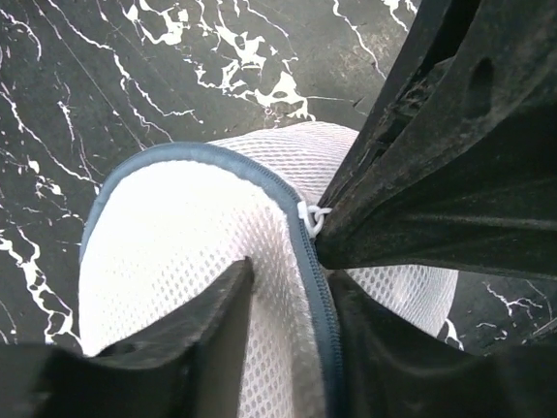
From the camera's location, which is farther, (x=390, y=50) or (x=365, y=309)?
(x=390, y=50)

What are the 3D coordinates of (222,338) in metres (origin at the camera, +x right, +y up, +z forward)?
(-0.013, -0.031, 0.100)

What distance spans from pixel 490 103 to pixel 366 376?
5.1 centimetres

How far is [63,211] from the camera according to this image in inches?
11.72

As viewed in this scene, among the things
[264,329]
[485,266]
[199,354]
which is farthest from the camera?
[264,329]

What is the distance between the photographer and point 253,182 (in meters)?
0.128

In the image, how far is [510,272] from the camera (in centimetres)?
10.0

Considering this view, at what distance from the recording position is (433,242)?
0.108 m

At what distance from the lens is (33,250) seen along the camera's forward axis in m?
0.302

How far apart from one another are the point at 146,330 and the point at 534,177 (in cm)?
8.5

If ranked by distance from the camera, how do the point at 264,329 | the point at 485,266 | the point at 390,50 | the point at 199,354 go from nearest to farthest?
the point at 199,354 < the point at 485,266 < the point at 264,329 < the point at 390,50

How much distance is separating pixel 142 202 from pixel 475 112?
132 mm

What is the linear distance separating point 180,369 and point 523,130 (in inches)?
2.80

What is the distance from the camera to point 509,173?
0.084 metres

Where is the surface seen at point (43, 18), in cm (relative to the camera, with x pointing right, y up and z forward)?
(-15.7, 12.7, 28.5)

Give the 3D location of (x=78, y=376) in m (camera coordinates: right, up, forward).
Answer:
(-0.020, -0.017, 0.042)

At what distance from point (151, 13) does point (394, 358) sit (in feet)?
0.927

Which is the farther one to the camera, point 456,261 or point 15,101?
point 15,101

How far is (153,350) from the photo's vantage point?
2.87 inches

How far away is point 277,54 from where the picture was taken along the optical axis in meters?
0.278

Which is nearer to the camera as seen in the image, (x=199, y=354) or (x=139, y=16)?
(x=199, y=354)

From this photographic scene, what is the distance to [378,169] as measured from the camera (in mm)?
91

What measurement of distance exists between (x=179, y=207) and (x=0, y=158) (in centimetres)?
21.5
